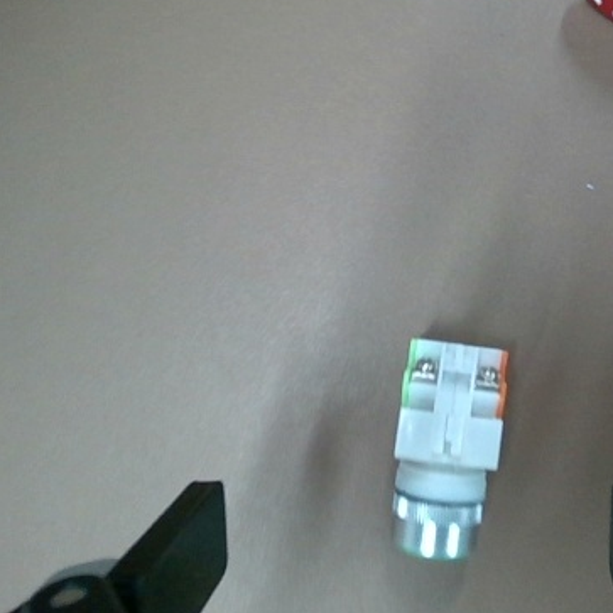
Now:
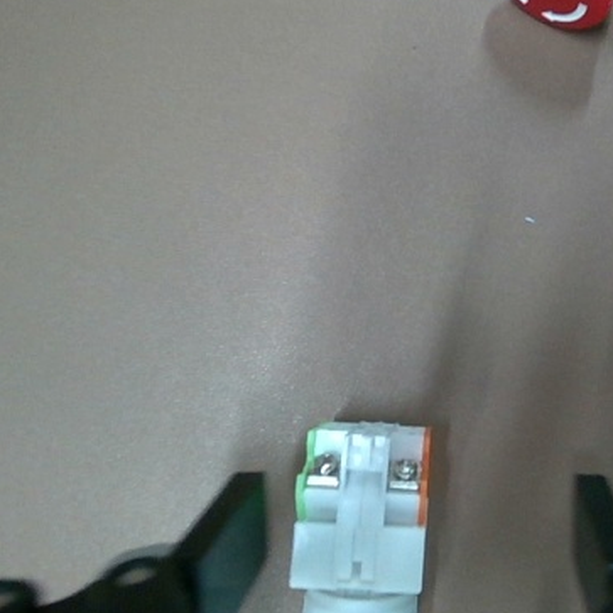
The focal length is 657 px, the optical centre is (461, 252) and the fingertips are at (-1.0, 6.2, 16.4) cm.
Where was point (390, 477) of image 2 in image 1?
[477, 378]
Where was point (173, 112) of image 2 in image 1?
[296, 74]
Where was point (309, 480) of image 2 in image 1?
[413, 375]
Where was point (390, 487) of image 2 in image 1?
[477, 386]
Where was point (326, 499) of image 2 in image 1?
[426, 391]
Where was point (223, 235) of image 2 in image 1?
[335, 181]
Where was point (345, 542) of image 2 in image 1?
[440, 426]
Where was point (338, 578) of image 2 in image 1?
[433, 452]
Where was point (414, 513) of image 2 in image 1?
[494, 408]
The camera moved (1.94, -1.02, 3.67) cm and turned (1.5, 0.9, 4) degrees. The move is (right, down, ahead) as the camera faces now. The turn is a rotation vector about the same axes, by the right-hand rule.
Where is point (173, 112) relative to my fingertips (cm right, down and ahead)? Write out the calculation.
In image 1: (296, 74)
Lens distortion: small
With the camera's turn undone = (296, 74) rotated by (-1.5, -0.9, -4) degrees = (275, 104)
Parallax in x = 275 - 173 = 102 px
Pixels from centre = 275 - 461 = -186 px
Depth = (focal length · move right - pixels from centre · move ahead) / parallax = (657 · 1.94 - (-186) · 3.67) / 102 = (1274.58 - (-682.62)) / 102 = 1957.2 / 102 = 19.2 cm
Right of the camera = (x - centre x) · depth / focal length = (173 - 461) · 19.2 / 657 = -8.4 cm
Down from the camera = (y - centre y) · depth / focal length = (112 - 252) · 19.2 / 657 = -4.1 cm
From the fingertips = (right, down, depth) - fingertips = (-8.4, -4.1, 19.2) - (-1.0, 6.2, 16.4) = (-7.4, -10.3, 2.8) cm
Between the fingers? no
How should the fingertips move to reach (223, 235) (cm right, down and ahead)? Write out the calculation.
In image 1: (335, 181)
Lens distortion: small
With the camera's turn undone = (335, 181) rotated by (-1.5, -0.9, -4) degrees = (321, 207)
Parallax in x = 321 - 223 = 98 px
Pixels from centre = 321 - 461 = -140 px
Depth = (focal length · move right - pixels from centre · move ahead) / parallax = (657 · 1.94 - (-140) · 3.67) / 98 = (1274.58 - (-513.8)) / 98 = 1788.38 / 98 = 18.2 cm
Right of the camera = (x - centre x) · depth / focal length = (223 - 461) · 18.2 / 657 = -6.6 cm
Down from the camera = (y - centre y) · depth / focal length = (235 - 252) · 18.2 / 657 = -0.5 cm
From the fingertips = (right, down, depth) - fingertips = (-6.6, -0.5, 18.2) - (-1.0, 6.2, 16.4) = (-5.6, -6.7, 1.8) cm
Between the fingers? no
